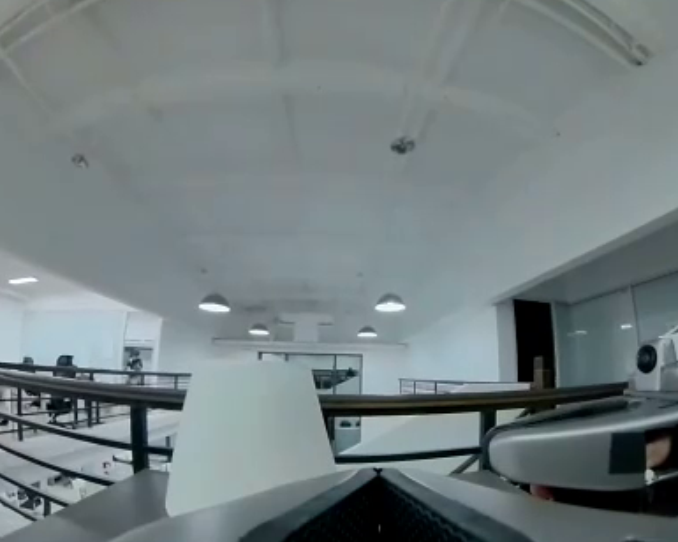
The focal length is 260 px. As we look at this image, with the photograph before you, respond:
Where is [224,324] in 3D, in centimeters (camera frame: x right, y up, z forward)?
(-296.2, -127.7, 658.3)

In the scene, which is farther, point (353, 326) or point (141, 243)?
point (353, 326)

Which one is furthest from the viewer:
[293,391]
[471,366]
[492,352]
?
[471,366]

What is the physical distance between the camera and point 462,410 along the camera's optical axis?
85.0cm

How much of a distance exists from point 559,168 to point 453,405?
2.728m

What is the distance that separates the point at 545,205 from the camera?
7.746 ft

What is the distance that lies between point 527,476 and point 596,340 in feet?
15.837

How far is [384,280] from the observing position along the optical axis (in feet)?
18.686

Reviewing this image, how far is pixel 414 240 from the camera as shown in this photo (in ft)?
14.623

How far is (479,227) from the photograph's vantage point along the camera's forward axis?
361.8 centimetres

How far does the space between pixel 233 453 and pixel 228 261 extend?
5.390 meters

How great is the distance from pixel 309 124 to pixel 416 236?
7.994 feet

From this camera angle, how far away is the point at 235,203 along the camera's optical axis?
3875mm

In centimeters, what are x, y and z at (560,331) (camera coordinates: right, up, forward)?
(364.9, -82.6, 339.9)

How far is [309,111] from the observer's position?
2657 mm

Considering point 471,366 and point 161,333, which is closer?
point 471,366

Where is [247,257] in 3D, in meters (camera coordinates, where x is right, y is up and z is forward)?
(-1.744, 0.285, 5.132)

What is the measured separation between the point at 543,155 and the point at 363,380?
5.794 m

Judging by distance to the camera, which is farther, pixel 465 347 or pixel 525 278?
pixel 465 347

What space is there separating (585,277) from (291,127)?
170.00 inches

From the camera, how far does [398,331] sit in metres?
6.333

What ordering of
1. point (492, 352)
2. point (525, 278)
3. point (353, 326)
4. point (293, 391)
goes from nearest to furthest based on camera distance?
point (293, 391), point (525, 278), point (492, 352), point (353, 326)

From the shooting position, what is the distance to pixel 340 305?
6.480 metres
